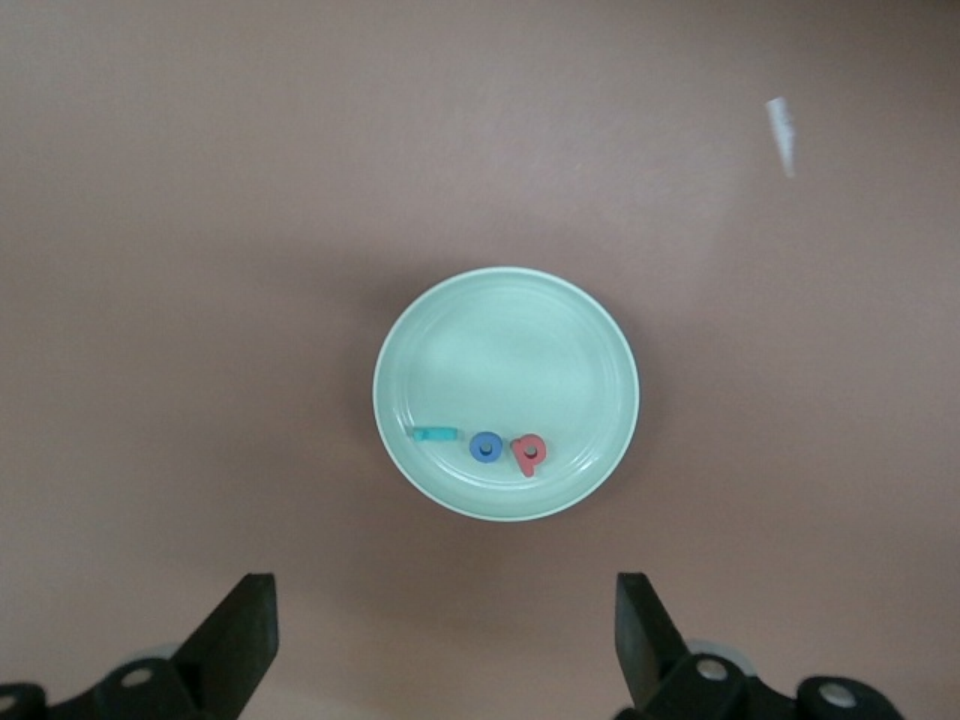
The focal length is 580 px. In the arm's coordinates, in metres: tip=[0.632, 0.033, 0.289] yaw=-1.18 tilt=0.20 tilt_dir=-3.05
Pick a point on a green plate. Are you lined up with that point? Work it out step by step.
Green plate: pixel (504, 351)
Spot straight below the gripper: (493, 342)
Error right in the picture: about 0.008 m
Error up in the picture: about -0.008 m
Picture right, in the arm's axes = (cos(yaw), sin(yaw)) = (cos(-1.18), sin(-1.18)) = (0.381, -0.925)
Picture up, in the arm's axes = (-sin(yaw), cos(yaw)) = (0.925, 0.381)
Move = error right * picture right + error up * picture up = 0.008 * (0.381, -0.925) + (-0.008) * (0.925, 0.381) = (-0.004, -0.010) m
Target = tip + move = (0.632, 0.033) + (-0.004, -0.010) = (0.628, 0.023) m
Length of the move = sqrt((-0.004)^2 + (-0.010)^2) = 0.011 m
Lined up (within 0.02 m)? 0.011 < 0.02, so yes
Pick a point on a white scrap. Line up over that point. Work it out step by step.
White scrap: pixel (782, 123)
Spot straight below the gripper: (493, 342)
Error right in the picture: about 0.203 m
Error up in the picture: about 0.152 m
Picture right, in the arm's axes = (cos(yaw), sin(yaw)) = (cos(-1.18), sin(-1.18)) = (0.381, -0.925)
Picture up, in the arm's axes = (-sin(yaw), cos(yaw)) = (0.925, 0.381)
Move = error right * picture right + error up * picture up = 0.203 * (0.381, -0.925) + 0.152 * (0.925, 0.381) = (0.218, -0.130) m
Target = tip + move = (0.632, 0.033) + (0.218, -0.130) = (0.850, -0.097) m
Length of the move = sqrt(0.218^2 + (-0.130)^2) = 0.254 m
Already lined up (within 0.02 m)? 0.254 >= 0.02, so no
